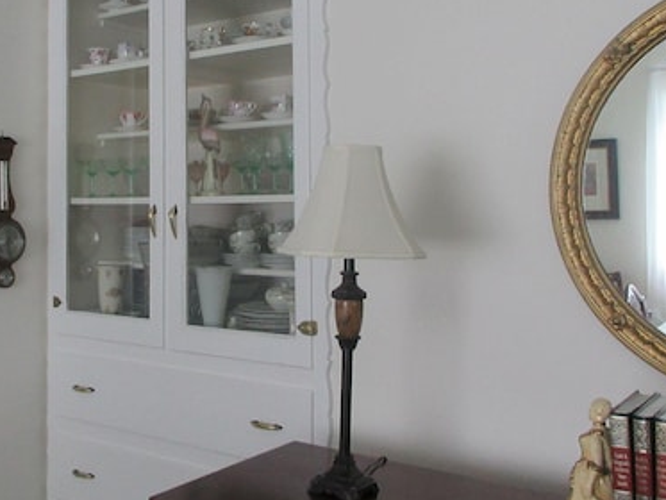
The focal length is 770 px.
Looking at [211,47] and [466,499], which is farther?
[211,47]

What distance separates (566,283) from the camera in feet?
5.47

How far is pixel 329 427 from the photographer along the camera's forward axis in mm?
1948

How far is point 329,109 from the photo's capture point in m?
1.93

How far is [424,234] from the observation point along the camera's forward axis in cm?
182

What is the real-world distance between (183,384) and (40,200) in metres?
0.83

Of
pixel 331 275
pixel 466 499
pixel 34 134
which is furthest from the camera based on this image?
pixel 34 134

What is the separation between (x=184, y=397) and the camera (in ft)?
7.18

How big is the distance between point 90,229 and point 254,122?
741 millimetres

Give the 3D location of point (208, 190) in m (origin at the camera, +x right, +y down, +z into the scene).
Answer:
(-0.35, -0.17, 2.16)

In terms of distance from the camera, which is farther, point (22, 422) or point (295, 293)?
point (22, 422)

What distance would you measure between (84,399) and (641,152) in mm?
1762

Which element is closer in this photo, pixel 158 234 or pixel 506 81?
pixel 506 81

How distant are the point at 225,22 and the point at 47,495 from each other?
5.41 feet

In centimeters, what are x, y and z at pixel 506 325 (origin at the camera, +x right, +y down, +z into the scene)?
(37, 16, 174)

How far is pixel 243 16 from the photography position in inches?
83.0

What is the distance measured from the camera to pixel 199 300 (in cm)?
218

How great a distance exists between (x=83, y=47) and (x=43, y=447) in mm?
1332

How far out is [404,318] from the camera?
1.87m

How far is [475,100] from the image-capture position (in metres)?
1.75

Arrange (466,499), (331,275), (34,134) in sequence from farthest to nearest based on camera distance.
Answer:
(34,134) > (331,275) > (466,499)

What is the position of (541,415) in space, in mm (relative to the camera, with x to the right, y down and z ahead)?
(429, 340, 1703)

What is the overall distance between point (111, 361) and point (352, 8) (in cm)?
128
